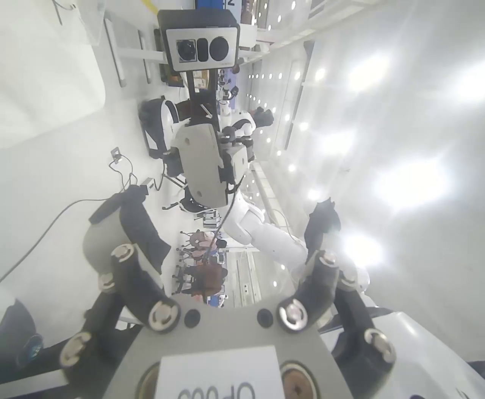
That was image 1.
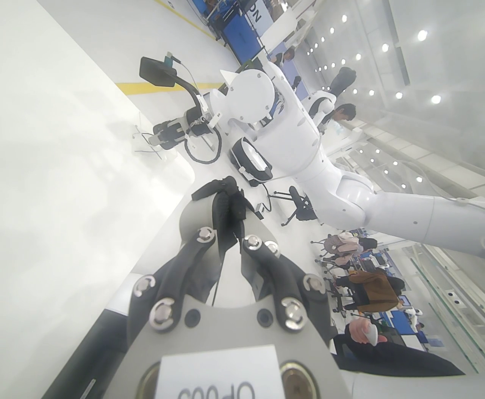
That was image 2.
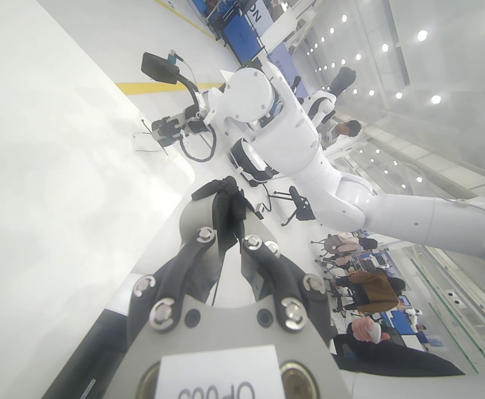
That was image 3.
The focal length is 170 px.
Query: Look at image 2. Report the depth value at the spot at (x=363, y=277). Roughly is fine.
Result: Maybe 2.8 metres.
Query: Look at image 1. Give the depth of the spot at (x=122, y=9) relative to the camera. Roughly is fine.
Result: It's 1.5 metres away.
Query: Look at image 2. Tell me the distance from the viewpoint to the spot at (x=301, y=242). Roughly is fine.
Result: Estimated at 3.2 metres.
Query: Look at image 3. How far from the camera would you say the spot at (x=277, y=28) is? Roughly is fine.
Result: About 5.1 metres.
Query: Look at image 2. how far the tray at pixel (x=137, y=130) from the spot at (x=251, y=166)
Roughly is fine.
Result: It comes to 1.9 metres.
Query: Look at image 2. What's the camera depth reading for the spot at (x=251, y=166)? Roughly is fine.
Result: The camera is 2.2 metres from the spot at (x=251, y=166).
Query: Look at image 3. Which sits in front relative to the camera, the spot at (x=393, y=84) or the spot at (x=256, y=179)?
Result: Pretty sure it's the spot at (x=256, y=179).
